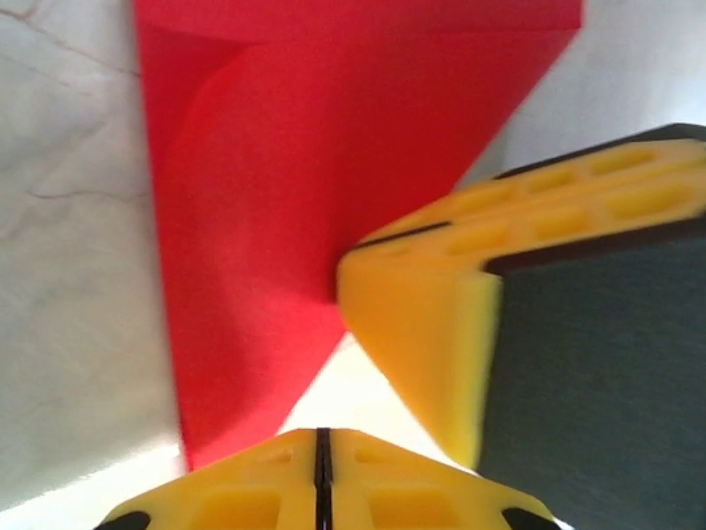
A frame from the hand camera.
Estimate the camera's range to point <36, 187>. Around 67 mm.
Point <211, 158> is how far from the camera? 79 mm or so.
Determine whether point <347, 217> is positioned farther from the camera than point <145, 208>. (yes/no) yes
